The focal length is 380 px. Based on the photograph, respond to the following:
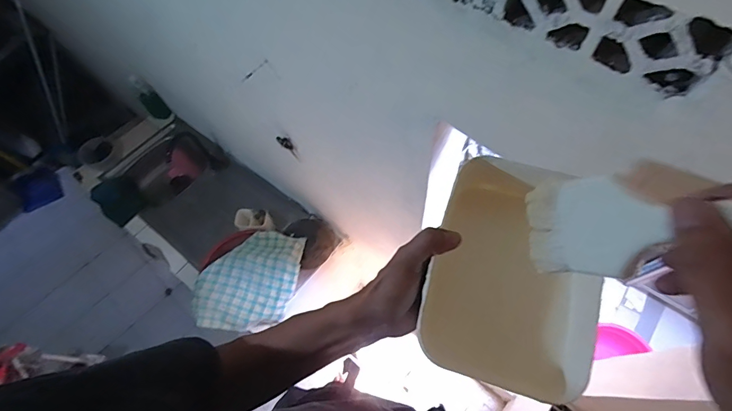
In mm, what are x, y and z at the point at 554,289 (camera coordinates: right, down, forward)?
(184, 82, 363)

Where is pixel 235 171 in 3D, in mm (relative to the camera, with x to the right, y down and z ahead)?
(-576, -147, 1702)

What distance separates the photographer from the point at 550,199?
26.9 cm

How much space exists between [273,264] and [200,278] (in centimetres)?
25.5

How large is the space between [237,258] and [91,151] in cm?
101.3

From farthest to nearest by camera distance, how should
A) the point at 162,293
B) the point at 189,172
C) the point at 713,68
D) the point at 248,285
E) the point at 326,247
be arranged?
1. the point at 162,293
2. the point at 189,172
3. the point at 326,247
4. the point at 248,285
5. the point at 713,68

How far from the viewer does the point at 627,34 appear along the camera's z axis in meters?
0.35

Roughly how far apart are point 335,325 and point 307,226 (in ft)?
4.26

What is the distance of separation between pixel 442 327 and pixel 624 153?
0.28 metres

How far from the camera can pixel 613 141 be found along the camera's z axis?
1.378 feet

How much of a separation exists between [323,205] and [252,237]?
0.34 m

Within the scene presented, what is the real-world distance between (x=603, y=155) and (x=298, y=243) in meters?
1.23

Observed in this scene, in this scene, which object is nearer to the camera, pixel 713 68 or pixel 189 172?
pixel 713 68

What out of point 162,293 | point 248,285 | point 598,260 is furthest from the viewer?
point 162,293

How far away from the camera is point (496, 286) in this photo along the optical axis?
1.276 feet

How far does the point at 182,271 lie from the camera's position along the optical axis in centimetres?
160.9

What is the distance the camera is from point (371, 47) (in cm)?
147.6

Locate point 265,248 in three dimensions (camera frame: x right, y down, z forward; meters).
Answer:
(-0.385, 0.168, 1.481)

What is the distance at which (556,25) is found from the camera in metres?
0.39

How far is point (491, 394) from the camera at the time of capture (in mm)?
1891

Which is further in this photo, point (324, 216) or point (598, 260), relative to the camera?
point (324, 216)

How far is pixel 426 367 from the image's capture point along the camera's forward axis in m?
1.93
